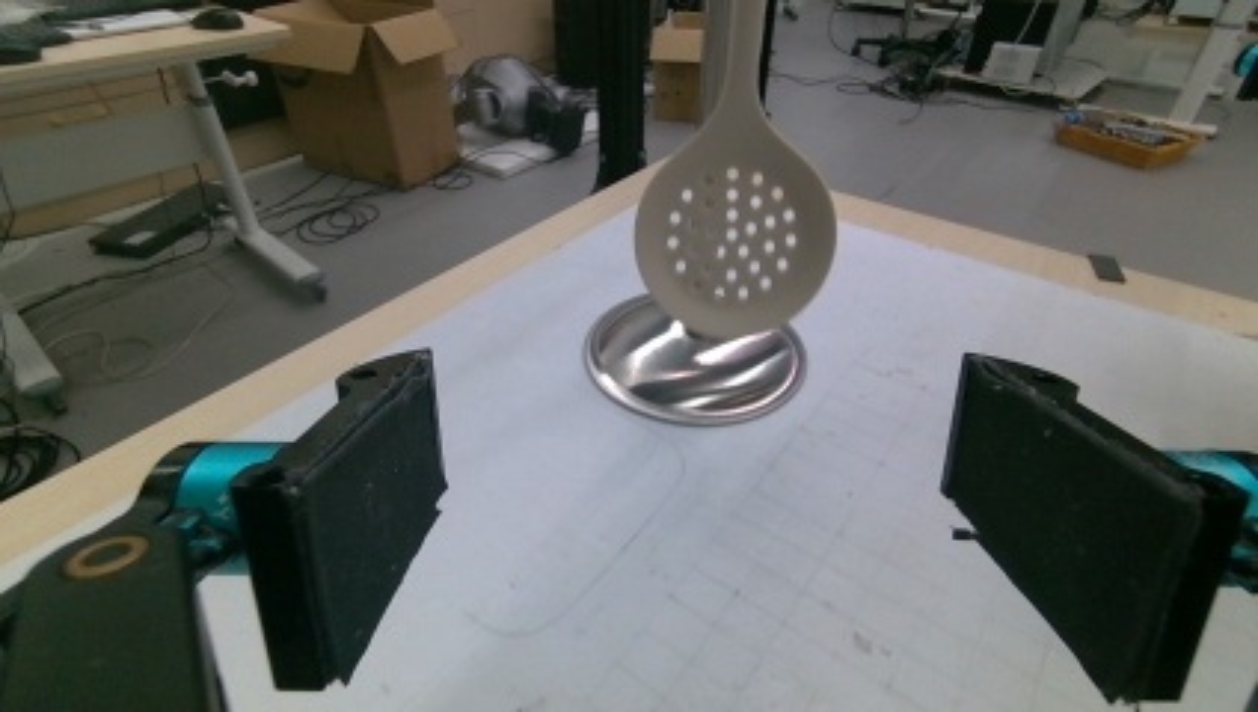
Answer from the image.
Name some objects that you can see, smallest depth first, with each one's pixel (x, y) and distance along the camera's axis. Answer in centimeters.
- white desk: [585, 553]; 31.2 cm
- beige slotted spoon: [737, 232]; 33.0 cm
- white desk: [87, 155]; 152.0 cm
- cardboard box: [363, 81]; 197.2 cm
- cardboard box: [253, 146]; 227.2 cm
- cardboard box: [674, 45]; 247.2 cm

